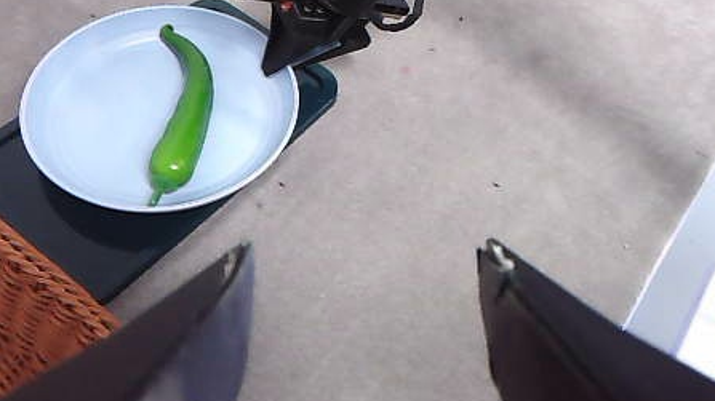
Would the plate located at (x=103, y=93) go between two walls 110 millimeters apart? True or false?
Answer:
False.
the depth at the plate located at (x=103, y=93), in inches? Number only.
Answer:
22.7
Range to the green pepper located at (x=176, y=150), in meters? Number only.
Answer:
0.520
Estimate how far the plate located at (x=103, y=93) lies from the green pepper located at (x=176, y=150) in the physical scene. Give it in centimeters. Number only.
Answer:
10.1
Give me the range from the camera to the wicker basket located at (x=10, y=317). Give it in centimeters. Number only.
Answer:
43.6
